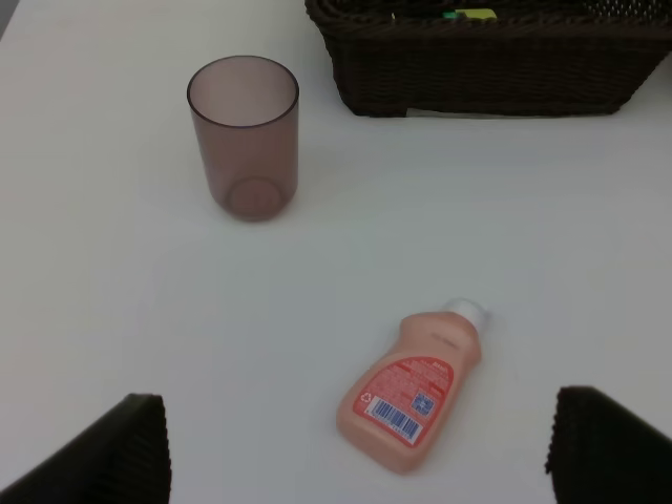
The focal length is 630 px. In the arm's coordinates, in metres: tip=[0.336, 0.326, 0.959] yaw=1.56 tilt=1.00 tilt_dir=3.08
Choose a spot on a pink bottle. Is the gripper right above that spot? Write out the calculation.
Pink bottle: pixel (413, 389)
Where the gripper would land: below the picture
Error right in the picture: about 0.055 m
Error up in the picture: about 0.097 m
Picture right, in the arm's axes = (cos(yaw), sin(yaw)) = (cos(1.56), sin(1.56)) = (0.011, 1.000)
Picture up, in the arm's axes = (-sin(yaw), cos(yaw)) = (-1.000, 0.011)
Move = error right * picture right + error up * picture up = 0.055 * (0.011, 1.000) + 0.097 * (-1.000, 0.011) = (-0.096, 0.056) m
Goal = tip + move = (0.336, 0.326) + (-0.096, 0.056) = (0.240, 0.382) m
Distance to move = sqrt((-0.096)^2 + 0.056^2) = 0.111 m
Lined up (within 0.02 m)? 0.111 >= 0.02, so no
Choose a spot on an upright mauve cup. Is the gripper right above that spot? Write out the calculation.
Upright mauve cup: pixel (245, 137)
Where the gripper would land: below the picture
Error right in the picture: about -0.048 m
Error up in the picture: about 0.232 m
Picture right, in the arm's axes = (cos(yaw), sin(yaw)) = (cos(1.56), sin(1.56)) = (0.011, 1.000)
Picture up, in the arm's axes = (-sin(yaw), cos(yaw)) = (-1.000, 0.011)
Move = error right * picture right + error up * picture up = -0.048 * (0.011, 1.000) + 0.232 * (-1.000, 0.011) = (-0.233, -0.045) m
Goal = tip + move = (0.336, 0.326) + (-0.233, -0.045) = (0.103, 0.281) m
Distance to move = sqrt((-0.233)^2 + (-0.045)^2) = 0.237 m
Lined up (within 0.02 m)? 0.237 >= 0.02, so no
